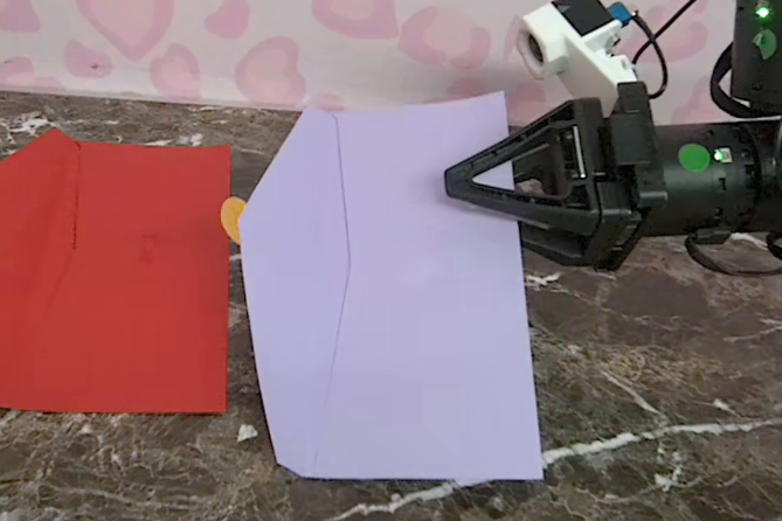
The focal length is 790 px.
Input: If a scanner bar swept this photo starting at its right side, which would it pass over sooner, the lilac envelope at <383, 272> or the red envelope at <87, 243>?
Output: the lilac envelope
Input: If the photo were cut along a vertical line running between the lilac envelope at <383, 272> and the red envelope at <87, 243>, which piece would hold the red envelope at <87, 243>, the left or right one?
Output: left
